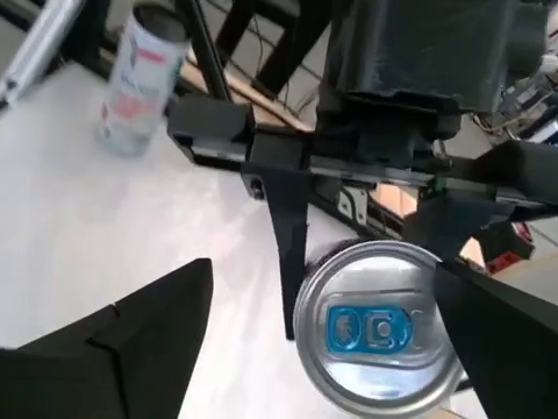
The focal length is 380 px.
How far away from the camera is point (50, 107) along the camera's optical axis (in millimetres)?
419

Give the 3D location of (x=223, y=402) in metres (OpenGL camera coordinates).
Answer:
(-0.049, -0.173, -0.337)

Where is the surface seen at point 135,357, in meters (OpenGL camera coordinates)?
(-0.024, -0.025, -0.065)

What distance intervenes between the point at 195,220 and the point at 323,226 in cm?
19.0

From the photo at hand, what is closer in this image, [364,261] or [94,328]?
[94,328]

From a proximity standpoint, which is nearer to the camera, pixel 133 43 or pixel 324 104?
pixel 324 104

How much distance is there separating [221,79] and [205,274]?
1.333 ft

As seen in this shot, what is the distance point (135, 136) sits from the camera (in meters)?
0.407

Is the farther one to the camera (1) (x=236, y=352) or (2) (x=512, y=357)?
(1) (x=236, y=352)

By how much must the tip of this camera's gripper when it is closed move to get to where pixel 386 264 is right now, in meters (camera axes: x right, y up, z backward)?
(0.018, 0.003, -0.004)

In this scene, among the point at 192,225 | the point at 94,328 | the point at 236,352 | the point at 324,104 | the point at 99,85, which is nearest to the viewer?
the point at 94,328

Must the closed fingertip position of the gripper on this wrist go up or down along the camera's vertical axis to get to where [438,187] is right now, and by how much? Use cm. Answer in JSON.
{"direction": "up", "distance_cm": 2.9}

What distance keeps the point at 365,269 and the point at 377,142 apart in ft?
0.205

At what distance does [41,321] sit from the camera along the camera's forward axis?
30.2cm

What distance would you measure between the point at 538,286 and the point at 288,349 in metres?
3.014

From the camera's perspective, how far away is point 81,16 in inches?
16.64

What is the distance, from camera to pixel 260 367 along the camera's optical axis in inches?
14.74

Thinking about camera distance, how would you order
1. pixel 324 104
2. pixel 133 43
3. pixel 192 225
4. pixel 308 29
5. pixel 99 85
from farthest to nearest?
1. pixel 308 29
2. pixel 99 85
3. pixel 192 225
4. pixel 133 43
5. pixel 324 104

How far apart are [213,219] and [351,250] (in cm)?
35.0

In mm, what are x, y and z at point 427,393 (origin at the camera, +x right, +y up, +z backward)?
(43, -53, -107)

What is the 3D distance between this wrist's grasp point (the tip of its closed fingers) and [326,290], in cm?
0.6

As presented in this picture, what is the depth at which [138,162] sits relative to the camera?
439mm

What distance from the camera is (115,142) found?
40.8cm

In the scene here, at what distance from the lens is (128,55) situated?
33.4 cm

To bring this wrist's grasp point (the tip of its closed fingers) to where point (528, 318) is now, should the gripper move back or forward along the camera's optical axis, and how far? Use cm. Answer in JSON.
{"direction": "back", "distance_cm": 4.0}

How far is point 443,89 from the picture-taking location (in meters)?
0.105

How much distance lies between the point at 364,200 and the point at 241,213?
0.220 m
